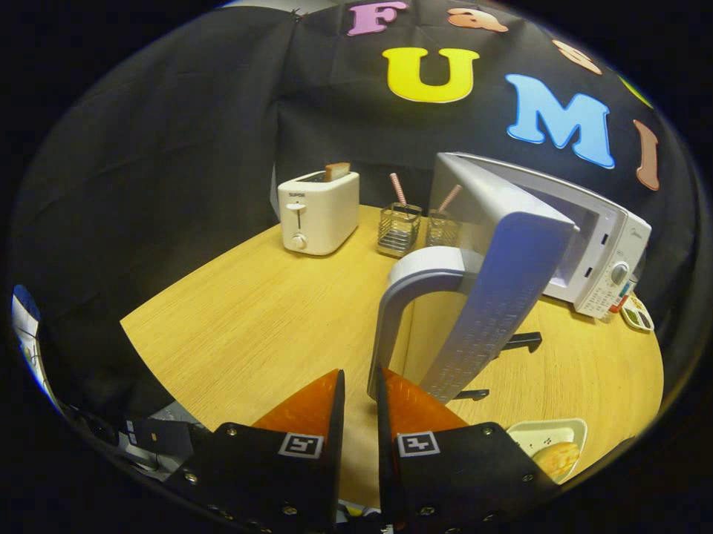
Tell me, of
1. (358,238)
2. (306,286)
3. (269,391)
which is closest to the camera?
(269,391)

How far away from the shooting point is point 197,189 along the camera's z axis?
62.0 centimetres

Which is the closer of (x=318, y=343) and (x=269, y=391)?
(x=269, y=391)

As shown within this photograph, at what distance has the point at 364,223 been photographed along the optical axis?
687 millimetres

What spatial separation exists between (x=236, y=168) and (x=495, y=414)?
0.977m

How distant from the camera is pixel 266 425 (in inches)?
2.94

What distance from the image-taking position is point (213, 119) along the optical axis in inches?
21.00

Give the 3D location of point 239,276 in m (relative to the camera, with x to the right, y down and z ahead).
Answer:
(-0.227, 0.019, 0.434)

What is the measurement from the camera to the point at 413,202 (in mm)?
757

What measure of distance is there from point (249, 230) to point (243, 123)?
0.477 m

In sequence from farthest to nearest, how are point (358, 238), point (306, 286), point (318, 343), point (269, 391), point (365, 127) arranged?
point (365, 127)
point (358, 238)
point (306, 286)
point (318, 343)
point (269, 391)

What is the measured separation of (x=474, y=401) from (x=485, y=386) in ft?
0.092

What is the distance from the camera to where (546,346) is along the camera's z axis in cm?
26.8

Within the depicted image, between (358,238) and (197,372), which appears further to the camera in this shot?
(358,238)

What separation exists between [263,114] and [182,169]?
0.384 meters

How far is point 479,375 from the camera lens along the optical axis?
0.246 m

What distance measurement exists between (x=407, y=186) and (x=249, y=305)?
62.7 cm

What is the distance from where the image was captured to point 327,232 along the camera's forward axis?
1.542ft

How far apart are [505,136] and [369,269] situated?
60.7 centimetres

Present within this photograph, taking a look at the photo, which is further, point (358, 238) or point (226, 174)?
point (226, 174)

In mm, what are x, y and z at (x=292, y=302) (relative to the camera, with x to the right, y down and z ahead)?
(-102, 64, 378)

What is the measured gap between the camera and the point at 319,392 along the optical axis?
10.8 centimetres

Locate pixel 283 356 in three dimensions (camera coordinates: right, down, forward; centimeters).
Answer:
(-9.5, 13.1, 28.3)
